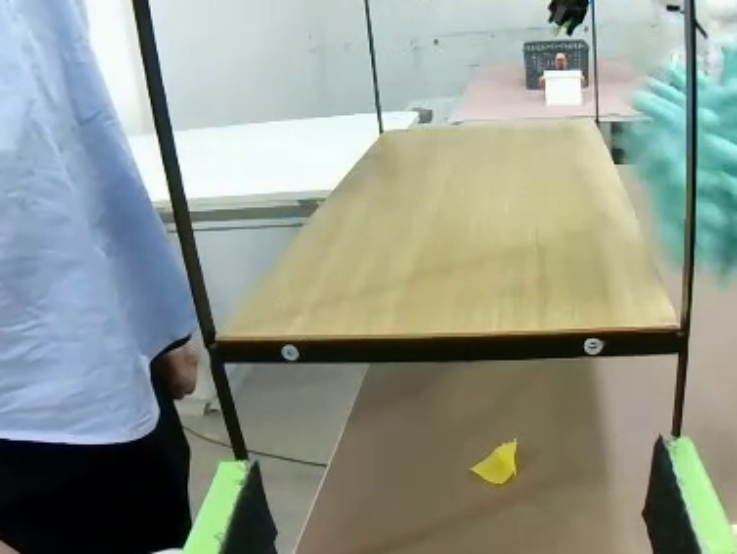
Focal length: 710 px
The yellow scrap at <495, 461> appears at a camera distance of 44 centimetres.
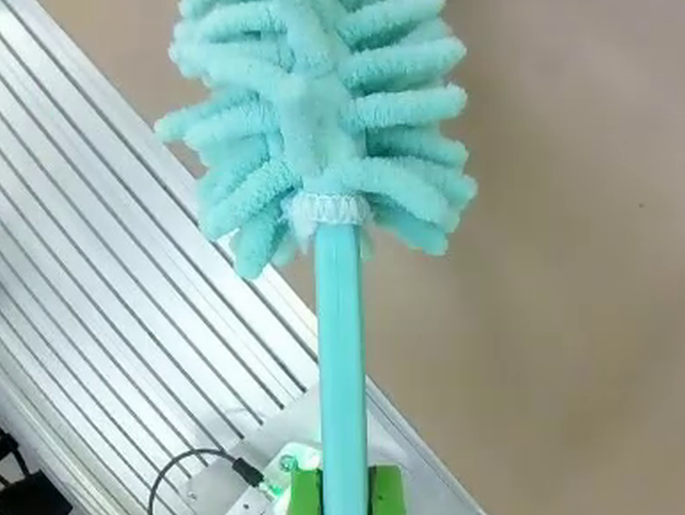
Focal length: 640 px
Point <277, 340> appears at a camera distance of 54 centimetres.
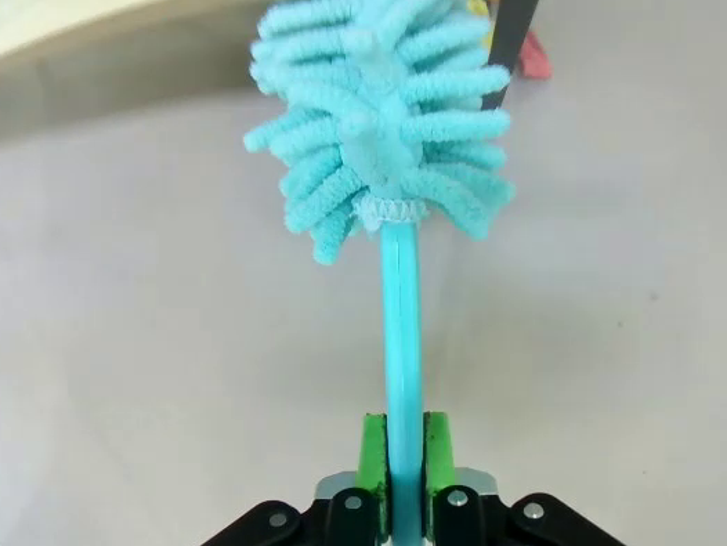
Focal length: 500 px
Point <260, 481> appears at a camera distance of 31 centimetres.
